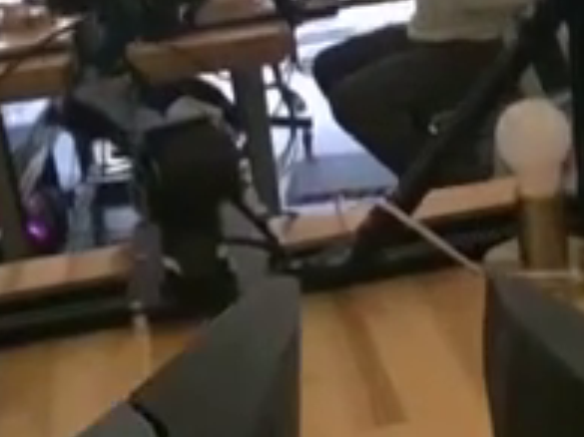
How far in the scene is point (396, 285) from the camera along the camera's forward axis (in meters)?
0.846

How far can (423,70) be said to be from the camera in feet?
7.485

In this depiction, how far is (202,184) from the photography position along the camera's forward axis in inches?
31.71

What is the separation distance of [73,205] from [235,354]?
298.0 centimetres

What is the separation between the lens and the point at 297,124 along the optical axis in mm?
3455

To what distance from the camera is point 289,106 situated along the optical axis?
3.436 m

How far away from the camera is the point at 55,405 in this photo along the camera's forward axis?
2.440 ft

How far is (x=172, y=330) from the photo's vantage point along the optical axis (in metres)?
0.827

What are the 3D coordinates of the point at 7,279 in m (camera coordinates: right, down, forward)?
(-0.276, 0.059, 0.952)

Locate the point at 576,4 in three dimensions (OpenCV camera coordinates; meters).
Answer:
(0.237, -0.178, 0.794)

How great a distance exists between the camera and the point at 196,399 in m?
0.076

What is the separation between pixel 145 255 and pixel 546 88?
0.385 metres

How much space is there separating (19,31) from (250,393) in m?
2.356

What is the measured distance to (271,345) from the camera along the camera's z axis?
0.087m

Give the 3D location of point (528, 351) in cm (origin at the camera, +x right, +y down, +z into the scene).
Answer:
(2.2, 1.2, 8.9)

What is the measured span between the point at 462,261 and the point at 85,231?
2193 millimetres
